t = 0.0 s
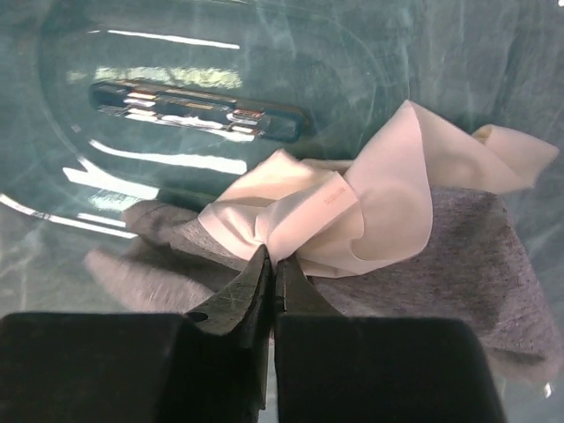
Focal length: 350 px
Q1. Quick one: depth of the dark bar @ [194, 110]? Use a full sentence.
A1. The dark bar @ [194, 110] appears at a camera distance of 16.5 cm.

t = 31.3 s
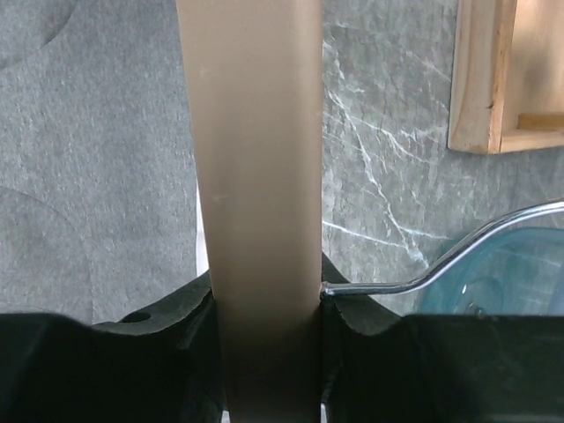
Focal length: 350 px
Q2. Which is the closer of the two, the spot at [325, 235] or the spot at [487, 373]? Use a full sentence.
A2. Between the spot at [325, 235] and the spot at [487, 373], the one closer to the camera is the spot at [487, 373].

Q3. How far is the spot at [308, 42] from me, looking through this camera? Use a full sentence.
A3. The depth of the spot at [308, 42] is 6.6 cm.

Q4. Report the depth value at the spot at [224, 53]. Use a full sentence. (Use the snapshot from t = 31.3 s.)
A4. The depth of the spot at [224, 53] is 7.0 cm.

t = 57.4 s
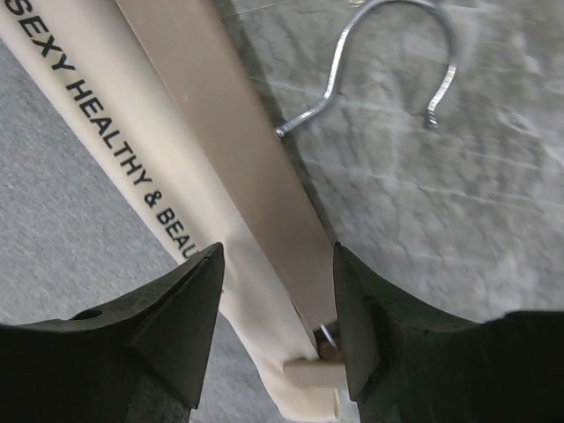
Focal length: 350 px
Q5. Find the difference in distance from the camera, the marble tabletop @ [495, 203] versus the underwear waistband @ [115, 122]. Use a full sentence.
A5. Compared with the underwear waistband @ [115, 122], the marble tabletop @ [495, 203] is farther from the lens by 2.6 cm.

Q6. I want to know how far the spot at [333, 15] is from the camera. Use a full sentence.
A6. The scene depth at the spot at [333, 15] is 13.0 cm.

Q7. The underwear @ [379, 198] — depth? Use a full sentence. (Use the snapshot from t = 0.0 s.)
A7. From where the picture was taken, the underwear @ [379, 198] is about 14.1 cm away.

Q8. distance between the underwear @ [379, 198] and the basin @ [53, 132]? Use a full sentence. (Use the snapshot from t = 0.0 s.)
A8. The distance of the underwear @ [379, 198] from the basin @ [53, 132] is about 18.5 cm.

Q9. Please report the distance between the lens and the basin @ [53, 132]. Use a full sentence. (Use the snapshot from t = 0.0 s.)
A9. Relative to the camera, the basin @ [53, 132] sits at a depth of 19.7 cm.

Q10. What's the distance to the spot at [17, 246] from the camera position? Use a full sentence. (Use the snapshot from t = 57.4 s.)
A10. The scene depth at the spot at [17, 246] is 18.8 cm.

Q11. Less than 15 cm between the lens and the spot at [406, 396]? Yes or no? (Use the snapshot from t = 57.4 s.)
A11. Yes

